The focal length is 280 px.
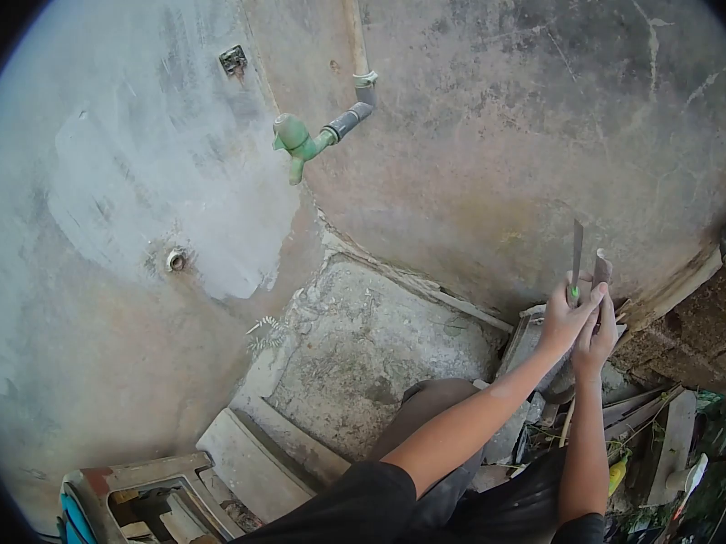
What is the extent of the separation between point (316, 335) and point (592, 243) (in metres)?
0.824

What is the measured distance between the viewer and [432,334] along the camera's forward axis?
2.776 feet

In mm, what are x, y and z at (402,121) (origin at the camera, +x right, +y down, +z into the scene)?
(64, -255, 418)

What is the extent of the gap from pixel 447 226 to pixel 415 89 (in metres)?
0.304

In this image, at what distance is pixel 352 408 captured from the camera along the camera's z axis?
2.553ft

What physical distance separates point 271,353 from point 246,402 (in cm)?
19.8

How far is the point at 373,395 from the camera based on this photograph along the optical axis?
0.791 m

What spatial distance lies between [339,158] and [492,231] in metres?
0.368

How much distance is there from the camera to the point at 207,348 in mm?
638

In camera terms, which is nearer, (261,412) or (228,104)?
(228,104)

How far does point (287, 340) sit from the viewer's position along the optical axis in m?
0.870

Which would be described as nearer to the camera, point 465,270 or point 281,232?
point 465,270

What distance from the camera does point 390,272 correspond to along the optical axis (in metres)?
0.899

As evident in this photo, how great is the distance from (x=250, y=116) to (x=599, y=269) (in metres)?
0.694

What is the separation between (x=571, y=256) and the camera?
1.374 ft

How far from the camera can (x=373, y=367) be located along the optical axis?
0.830 meters

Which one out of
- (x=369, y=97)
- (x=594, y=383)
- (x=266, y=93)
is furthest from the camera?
(x=266, y=93)

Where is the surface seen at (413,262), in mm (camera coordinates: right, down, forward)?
(141, -28, 771)

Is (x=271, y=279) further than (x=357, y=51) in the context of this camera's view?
Yes

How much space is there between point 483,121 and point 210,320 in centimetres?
71.3

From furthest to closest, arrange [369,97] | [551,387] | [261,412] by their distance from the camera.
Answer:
[261,412], [551,387], [369,97]

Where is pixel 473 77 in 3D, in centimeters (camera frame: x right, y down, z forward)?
(14.4, -26.4, 28.5)

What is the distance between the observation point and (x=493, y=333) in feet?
2.707
